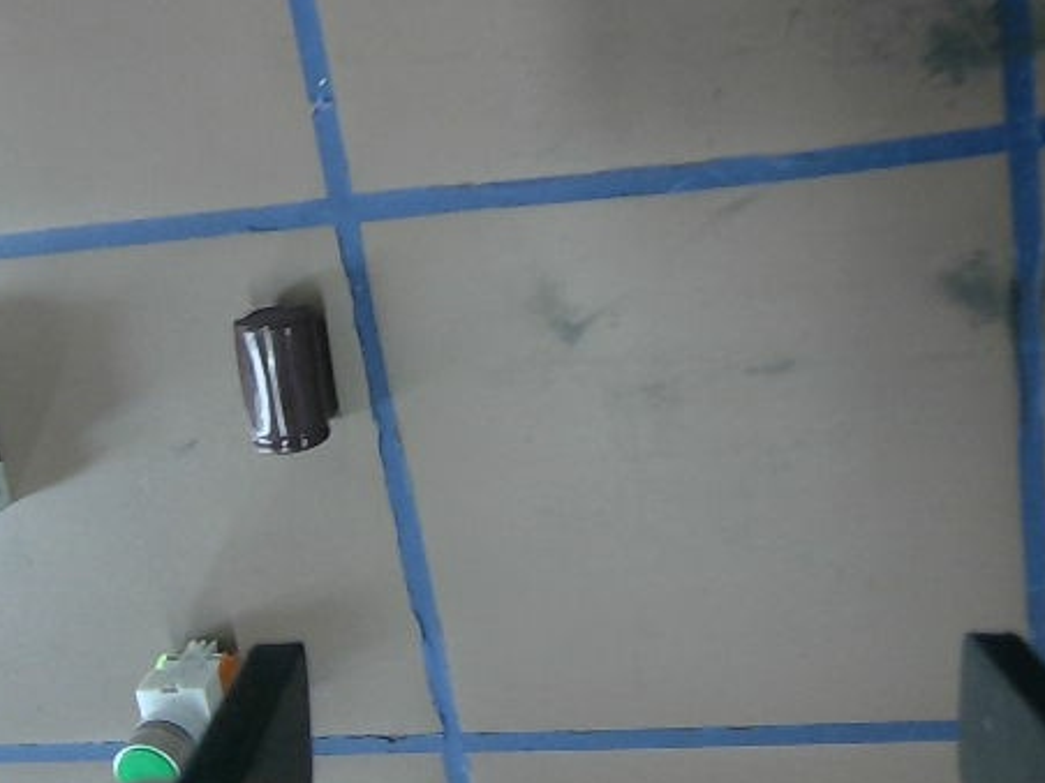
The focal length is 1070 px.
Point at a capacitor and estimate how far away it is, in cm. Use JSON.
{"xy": [283, 340], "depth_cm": 39.3}
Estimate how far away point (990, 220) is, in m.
0.368
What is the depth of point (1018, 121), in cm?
35.8
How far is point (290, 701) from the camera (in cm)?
13.5
